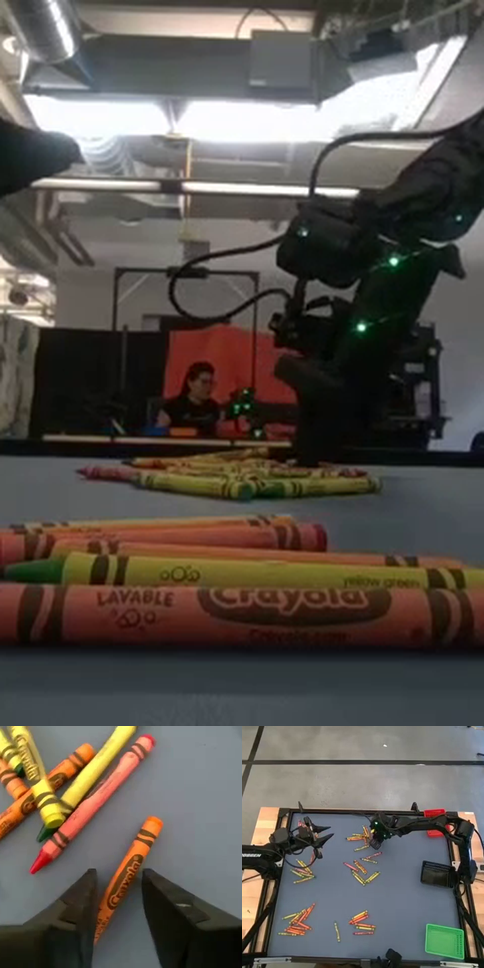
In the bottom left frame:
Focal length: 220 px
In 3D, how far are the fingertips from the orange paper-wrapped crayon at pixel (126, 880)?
My estimate: 0.6 cm.
